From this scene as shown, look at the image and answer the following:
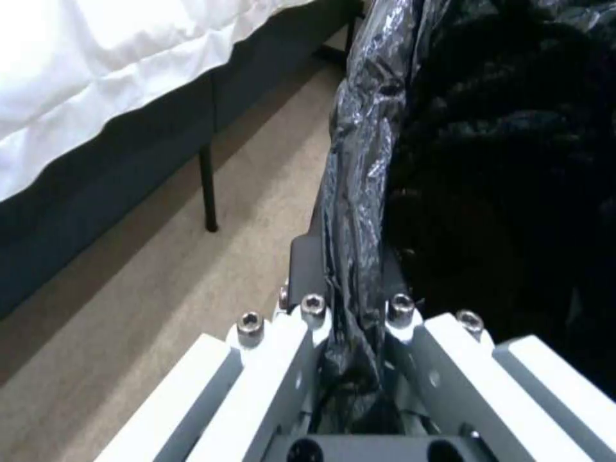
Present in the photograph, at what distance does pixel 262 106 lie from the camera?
114.2 centimetres

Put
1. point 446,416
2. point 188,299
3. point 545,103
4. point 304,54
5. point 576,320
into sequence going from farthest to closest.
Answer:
point 304,54
point 188,299
point 576,320
point 545,103
point 446,416

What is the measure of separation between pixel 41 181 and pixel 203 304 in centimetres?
33.7

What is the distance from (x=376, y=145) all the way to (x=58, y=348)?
0.649 m

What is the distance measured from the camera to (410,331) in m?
0.089

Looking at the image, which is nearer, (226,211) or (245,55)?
(245,55)

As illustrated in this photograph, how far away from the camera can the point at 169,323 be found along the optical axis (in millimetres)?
592

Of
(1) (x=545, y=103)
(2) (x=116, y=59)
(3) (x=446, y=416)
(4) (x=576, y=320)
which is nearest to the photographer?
(3) (x=446, y=416)

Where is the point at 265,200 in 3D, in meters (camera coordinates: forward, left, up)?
(0.838, 0.110, 0.059)

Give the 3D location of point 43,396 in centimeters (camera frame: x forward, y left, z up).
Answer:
(48.7, 41.4, -19.7)

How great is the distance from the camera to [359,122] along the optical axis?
4.24 inches

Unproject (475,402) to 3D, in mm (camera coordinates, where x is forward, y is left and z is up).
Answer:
(64, -35, -27)

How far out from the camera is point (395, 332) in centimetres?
8.9

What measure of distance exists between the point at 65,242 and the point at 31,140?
0.444 feet

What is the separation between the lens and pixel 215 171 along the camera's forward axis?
88.2 centimetres

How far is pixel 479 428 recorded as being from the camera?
6.3 cm

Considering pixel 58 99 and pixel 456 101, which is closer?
pixel 456 101

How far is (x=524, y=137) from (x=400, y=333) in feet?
0.517

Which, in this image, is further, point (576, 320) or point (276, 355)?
point (576, 320)

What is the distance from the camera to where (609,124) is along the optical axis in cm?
16.8

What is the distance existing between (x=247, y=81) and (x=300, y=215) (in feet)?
0.916

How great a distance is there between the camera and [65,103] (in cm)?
29.6

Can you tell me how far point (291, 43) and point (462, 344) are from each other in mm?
835
